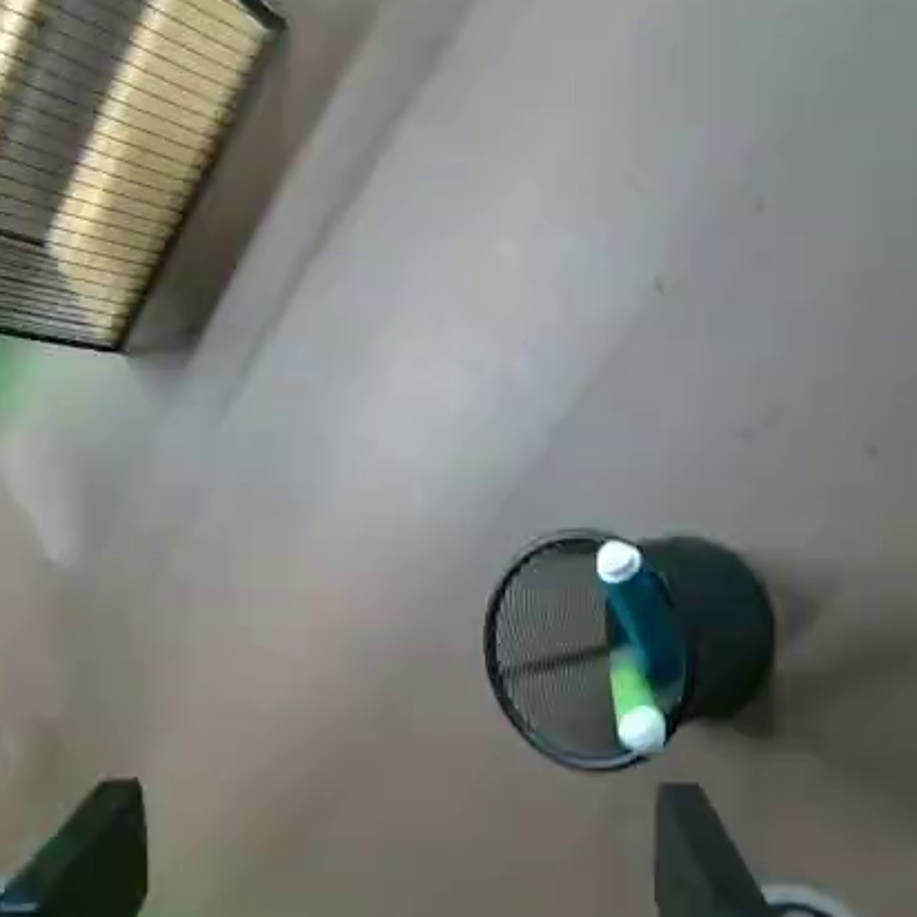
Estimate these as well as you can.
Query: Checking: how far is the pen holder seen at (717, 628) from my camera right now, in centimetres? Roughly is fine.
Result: 33 centimetres.
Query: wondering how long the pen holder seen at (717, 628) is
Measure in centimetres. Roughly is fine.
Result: 13 centimetres.
